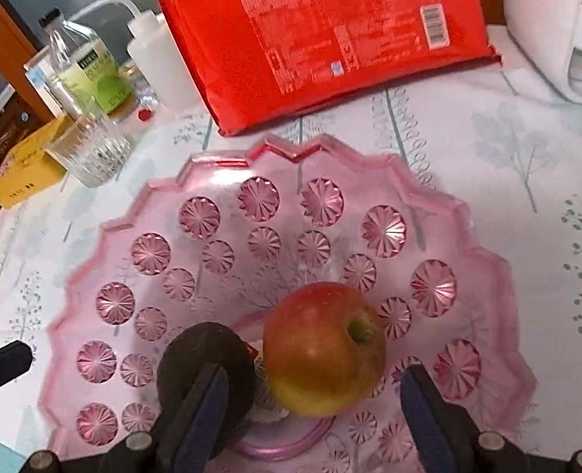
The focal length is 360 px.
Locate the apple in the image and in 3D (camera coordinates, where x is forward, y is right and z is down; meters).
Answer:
(324, 346), at (0.147, 0.014, 0.047)

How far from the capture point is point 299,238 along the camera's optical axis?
22.6cm

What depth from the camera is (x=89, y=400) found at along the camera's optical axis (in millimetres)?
188

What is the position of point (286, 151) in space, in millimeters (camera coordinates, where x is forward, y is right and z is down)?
(210, -3, -52)

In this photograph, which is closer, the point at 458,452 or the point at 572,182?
the point at 458,452

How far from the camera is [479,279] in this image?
0.144 m

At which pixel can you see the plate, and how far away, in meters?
(429, 227), 0.171 meters

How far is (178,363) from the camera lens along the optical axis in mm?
173

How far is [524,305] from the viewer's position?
0.608ft

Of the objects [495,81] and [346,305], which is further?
[495,81]

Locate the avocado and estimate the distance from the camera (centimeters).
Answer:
(198,345), 17.5 centimeters

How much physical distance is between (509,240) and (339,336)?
5.82 inches

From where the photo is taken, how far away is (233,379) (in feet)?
0.556

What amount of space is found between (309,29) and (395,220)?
182 millimetres

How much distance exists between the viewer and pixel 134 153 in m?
0.387

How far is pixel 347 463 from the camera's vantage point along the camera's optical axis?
160 millimetres

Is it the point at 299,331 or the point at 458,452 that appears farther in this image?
the point at 299,331

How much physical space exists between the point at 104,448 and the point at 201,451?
14.9 centimetres

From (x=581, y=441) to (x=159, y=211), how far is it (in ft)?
1.031

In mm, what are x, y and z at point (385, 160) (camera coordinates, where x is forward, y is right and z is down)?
(183, 50, -42)
